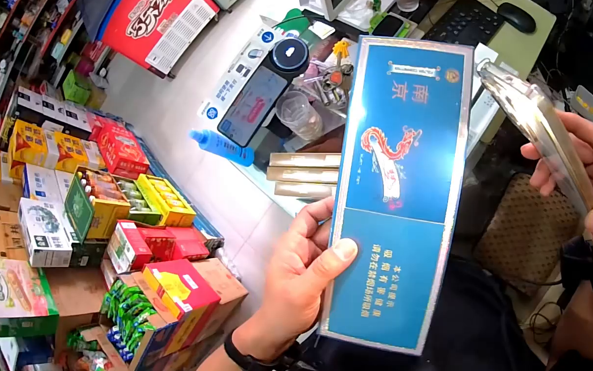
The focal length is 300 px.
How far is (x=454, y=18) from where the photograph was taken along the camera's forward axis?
56.8cm

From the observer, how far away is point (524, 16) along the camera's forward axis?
1.689 ft

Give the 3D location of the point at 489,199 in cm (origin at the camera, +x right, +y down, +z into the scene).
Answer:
(106.0, 8.9, 142.7)

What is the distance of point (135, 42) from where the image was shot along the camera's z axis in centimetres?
165.8

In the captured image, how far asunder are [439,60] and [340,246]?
6.91 inches

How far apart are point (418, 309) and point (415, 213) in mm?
84

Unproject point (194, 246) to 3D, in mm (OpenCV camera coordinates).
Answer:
(-557, 327, 1546)

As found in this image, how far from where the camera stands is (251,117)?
569 millimetres

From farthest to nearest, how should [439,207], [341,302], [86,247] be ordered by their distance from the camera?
[86,247] > [341,302] > [439,207]

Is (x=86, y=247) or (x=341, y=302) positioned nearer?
(x=341, y=302)

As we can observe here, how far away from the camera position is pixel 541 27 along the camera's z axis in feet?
1.606

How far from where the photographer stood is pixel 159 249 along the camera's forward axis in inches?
52.31

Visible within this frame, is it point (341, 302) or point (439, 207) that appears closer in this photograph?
point (439, 207)

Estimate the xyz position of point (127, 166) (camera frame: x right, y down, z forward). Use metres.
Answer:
(-1.081, -0.105, 1.687)

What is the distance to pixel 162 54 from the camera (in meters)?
1.901

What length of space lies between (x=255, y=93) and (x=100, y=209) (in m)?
1.003

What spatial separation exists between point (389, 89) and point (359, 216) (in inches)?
4.25

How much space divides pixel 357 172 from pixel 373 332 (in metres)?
0.145

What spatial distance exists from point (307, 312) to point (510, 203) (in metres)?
0.999

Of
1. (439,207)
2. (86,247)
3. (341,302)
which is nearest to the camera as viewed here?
(439,207)

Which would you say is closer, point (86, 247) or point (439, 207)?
point (439, 207)

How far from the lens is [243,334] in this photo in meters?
0.286

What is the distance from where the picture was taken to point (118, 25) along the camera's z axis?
141.7 centimetres
